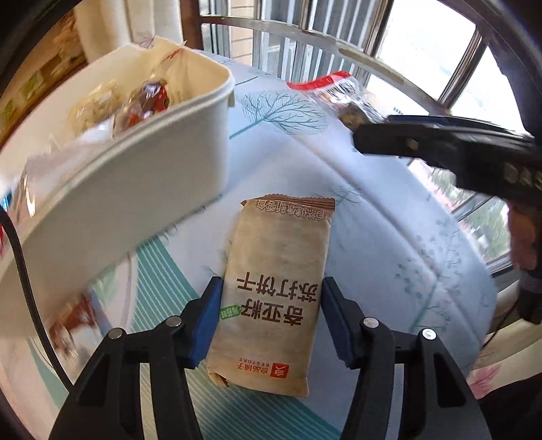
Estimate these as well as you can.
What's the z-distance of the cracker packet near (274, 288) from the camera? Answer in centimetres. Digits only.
10.7

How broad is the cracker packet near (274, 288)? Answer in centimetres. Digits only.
5.3

